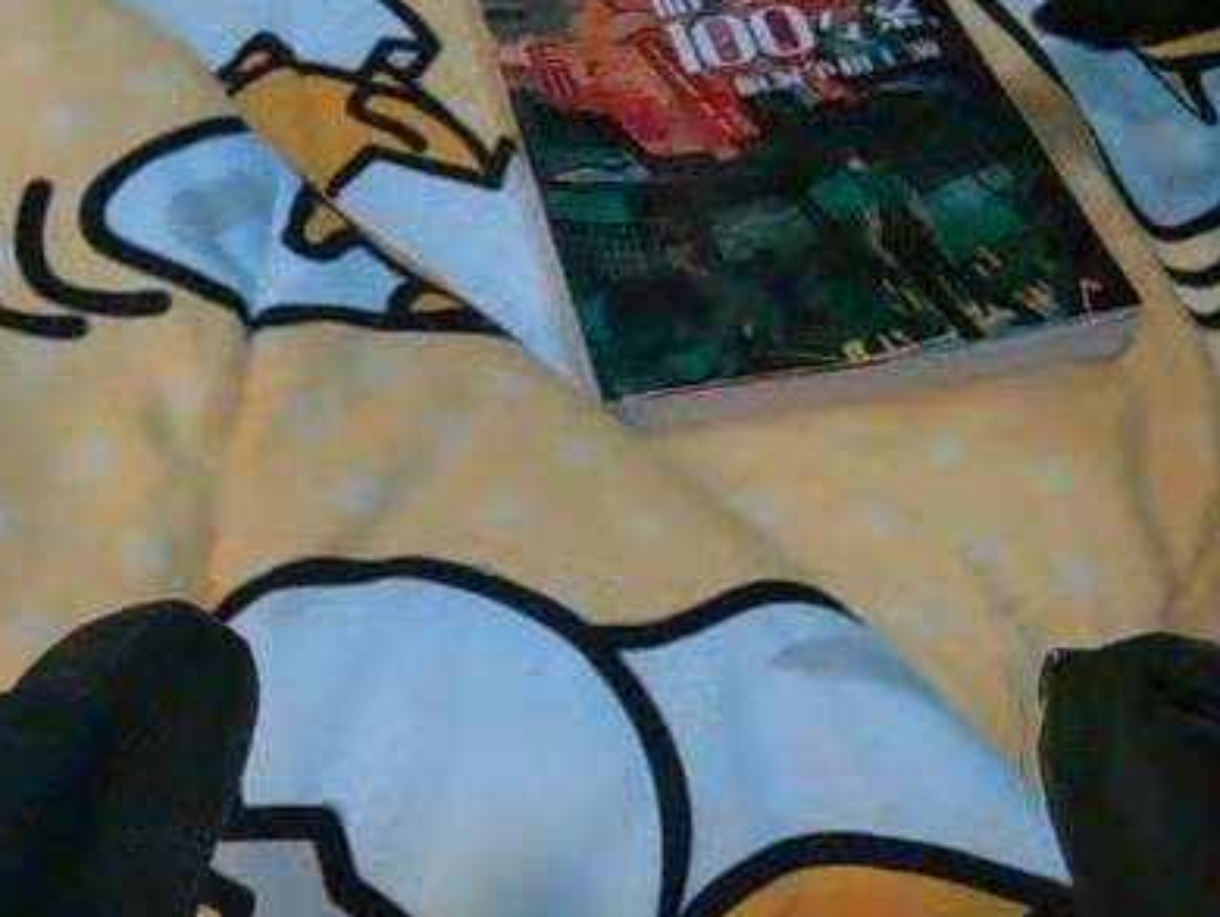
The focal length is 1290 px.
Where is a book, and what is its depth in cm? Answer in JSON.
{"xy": [789, 139], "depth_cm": 35.7}
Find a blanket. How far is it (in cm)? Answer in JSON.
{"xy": [464, 862], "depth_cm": 22.4}
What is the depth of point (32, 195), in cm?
27.9
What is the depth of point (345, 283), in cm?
29.7
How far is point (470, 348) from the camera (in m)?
0.298
